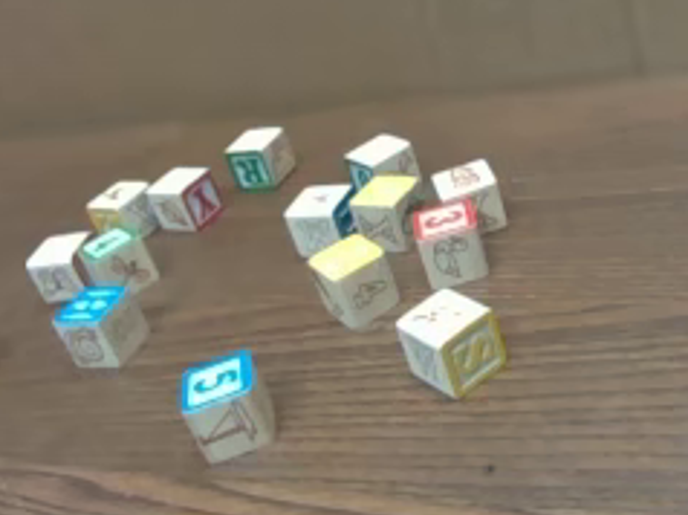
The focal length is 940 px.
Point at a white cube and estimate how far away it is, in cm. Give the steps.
Location: (446, 328)
Opposite edges: (423, 301), (482, 383)
Apparent size = sqrt((482 - 423)**2 + (383 - 301)**2) = 101 px
Actual size ~ 4.3 cm
Depth = focal length * actual size / apparent size = 940 * 4.3 / 101 = 40.0 cm
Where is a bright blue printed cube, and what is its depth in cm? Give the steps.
Location: (229, 412)
Opposite edges: (208, 364), (244, 452)
Apparent size = sqrt((244 - 208)**2 + (452 - 364)**2) = 95 px
Actual size ~ 4.1 cm
Depth = focal length * actual size / apparent size = 940 * 4.1 / 95 = 40.6 cm
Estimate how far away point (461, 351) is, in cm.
39.1
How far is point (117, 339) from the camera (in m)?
0.480
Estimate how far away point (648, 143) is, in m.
0.553
